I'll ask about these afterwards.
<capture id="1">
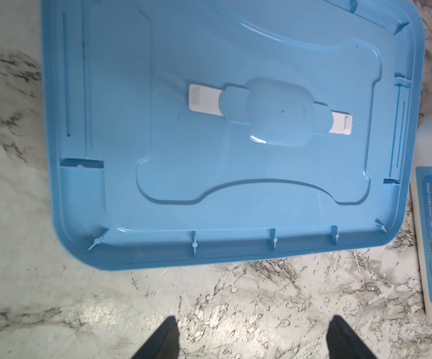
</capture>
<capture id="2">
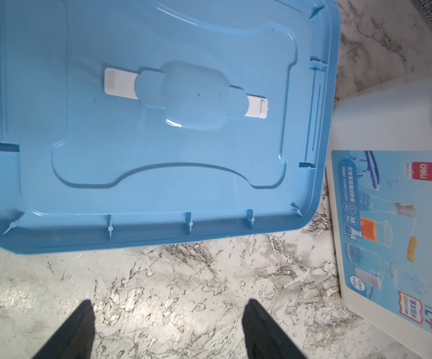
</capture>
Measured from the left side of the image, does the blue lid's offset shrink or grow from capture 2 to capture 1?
Grow.
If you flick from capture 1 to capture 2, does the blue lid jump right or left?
Left.
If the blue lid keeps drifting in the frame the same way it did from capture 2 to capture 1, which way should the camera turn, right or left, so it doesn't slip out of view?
Right.
